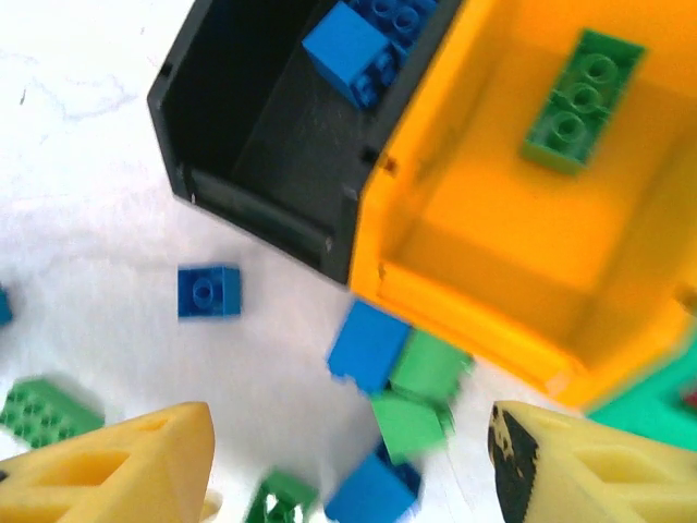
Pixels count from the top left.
(1) Judging from the image, how far is point (308, 292) from point (537, 102) in cm? Write numbers in words.
Solution: Seventeen centimetres
(2) how about point (618, 412), is it farther than 8 centimetres from the camera
Answer yes or no.
Solution: Yes
(3) Between point (83, 372) and point (211, 132), how far is it in cm? Write numbers in words.
Solution: Nineteen centimetres
